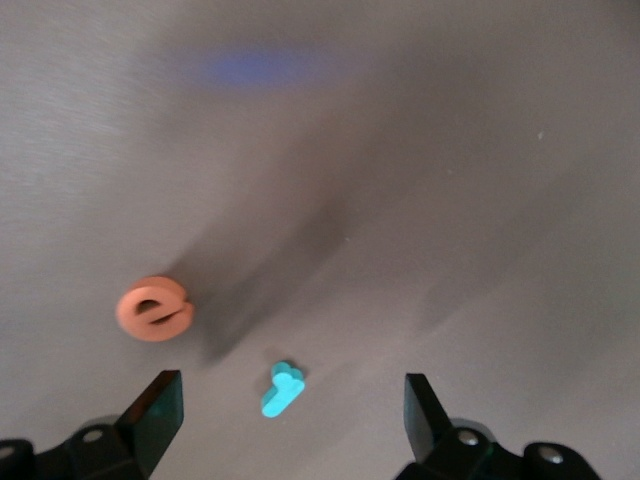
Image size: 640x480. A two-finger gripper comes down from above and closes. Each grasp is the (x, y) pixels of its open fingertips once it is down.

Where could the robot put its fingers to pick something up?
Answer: [[94, 286], [218, 322]]

